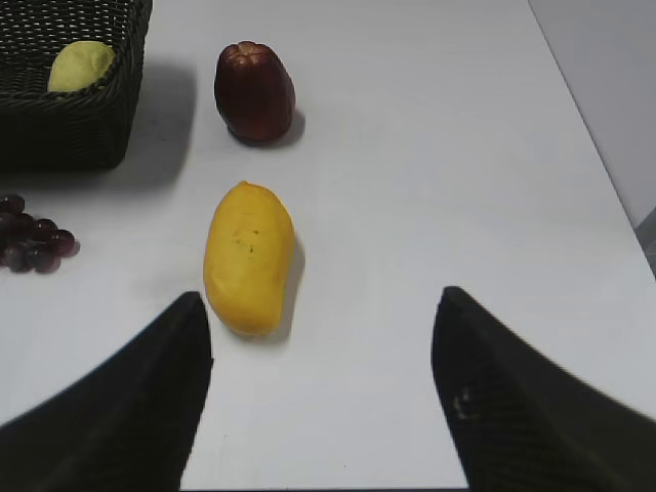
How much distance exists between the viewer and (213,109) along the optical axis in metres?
0.46

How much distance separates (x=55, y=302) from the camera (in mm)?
346

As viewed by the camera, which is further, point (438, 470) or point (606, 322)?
point (606, 322)

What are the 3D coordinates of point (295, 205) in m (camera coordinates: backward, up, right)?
(-0.388, 0.017, -0.027)

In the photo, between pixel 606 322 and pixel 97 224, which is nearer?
pixel 606 322

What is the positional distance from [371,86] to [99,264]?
28.0 cm

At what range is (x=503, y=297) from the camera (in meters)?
0.33

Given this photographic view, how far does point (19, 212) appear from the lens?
14.44 inches

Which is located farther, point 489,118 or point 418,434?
point 489,118

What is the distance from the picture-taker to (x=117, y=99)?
0.35 m

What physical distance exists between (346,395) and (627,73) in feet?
1.05

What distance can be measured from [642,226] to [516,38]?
247 millimetres

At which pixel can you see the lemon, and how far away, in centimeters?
(81, 64), 40.7 centimeters

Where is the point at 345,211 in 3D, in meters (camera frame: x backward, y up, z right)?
(-0.382, 0.012, 0.012)

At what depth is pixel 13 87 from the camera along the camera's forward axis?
0.47 m

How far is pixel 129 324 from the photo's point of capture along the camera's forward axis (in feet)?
1.10

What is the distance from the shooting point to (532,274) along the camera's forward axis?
342mm

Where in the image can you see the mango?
(247,256)

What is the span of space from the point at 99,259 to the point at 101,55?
17.3 cm

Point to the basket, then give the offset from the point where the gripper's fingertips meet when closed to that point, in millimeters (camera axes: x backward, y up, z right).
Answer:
(72, 122), offset (-227, 97, -176)
